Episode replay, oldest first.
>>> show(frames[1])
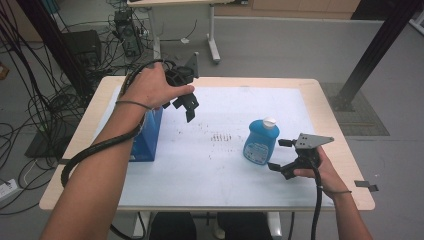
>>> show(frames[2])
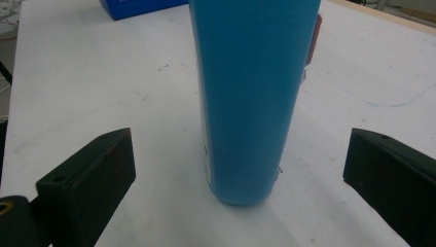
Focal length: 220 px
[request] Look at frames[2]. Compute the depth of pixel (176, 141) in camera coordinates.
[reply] It's 23.2 cm away.
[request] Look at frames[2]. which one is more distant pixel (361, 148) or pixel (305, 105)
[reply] Pixel (305, 105) is farther.
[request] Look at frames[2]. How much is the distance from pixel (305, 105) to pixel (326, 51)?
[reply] Around 13.8 cm.
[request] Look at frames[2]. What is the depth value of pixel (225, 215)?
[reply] Maybe 17.3 cm.
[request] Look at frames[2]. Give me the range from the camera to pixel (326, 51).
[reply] That's 33.9 cm.
